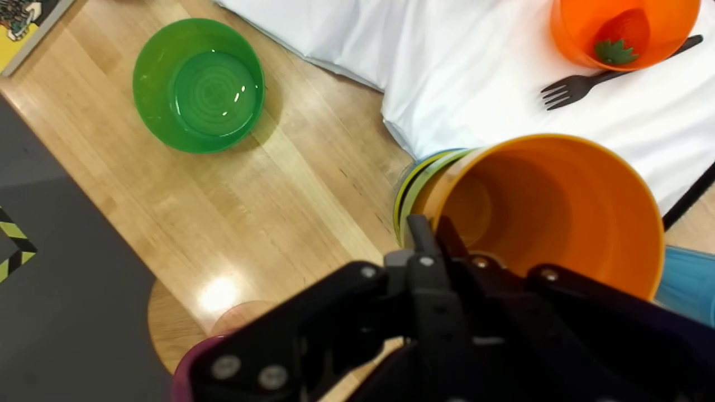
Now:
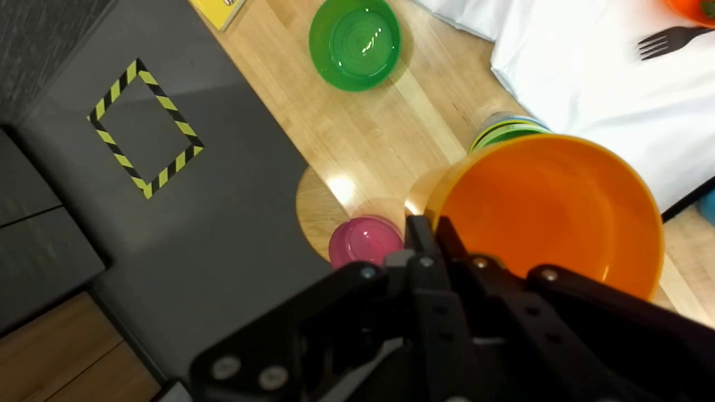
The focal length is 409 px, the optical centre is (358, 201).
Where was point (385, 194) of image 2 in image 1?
[258, 296]
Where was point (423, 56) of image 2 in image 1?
[297, 110]
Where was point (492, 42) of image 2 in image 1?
[381, 92]
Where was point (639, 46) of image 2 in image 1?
[542, 94]
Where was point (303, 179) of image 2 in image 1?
[156, 282]
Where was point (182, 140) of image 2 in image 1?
[7, 245]
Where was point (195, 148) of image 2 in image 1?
[24, 255]
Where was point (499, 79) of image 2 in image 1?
[394, 135]
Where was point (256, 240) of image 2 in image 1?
[108, 368]
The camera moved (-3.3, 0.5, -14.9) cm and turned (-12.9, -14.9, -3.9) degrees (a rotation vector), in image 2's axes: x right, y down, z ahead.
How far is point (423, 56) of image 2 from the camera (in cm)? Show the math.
Match in image 1: (297, 110)
Lens distortion: small
Without the rotation = (297, 110) rotated by (12.9, 14.9, 3.9) degrees = (414, 6)
Disparity in y = 6 - 56 = -50 px
Pixels from centre = 6 - 201 = -195 px
Depth = (focal length · move down - pixels from centre · move ahead) / disparity = (409 · 0.5 - (-195) · (-14.9)) / (-50) = (204.5 - 2905.5) / (-50) = -2701 / (-50) = 54.0 cm
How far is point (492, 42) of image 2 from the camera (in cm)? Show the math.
Match in image 1: (381, 92)
Lens distortion: small
Without the rotation = (381, 92) rotated by (12.9, 14.9, 3.9) degrees = (512, -19)
Disparity in y = -19 - 42 = -61 px
Pixels from centre = -19 - 201 = -220 px
Depth = (focal length · move down - pixels from centre · move ahead) / disparity = (409 · 0.5 - (-220) · (-14.9)) / (-61) = (204.5 - 3278) / (-61) = -3073.5 / (-61) = 50.4 cm
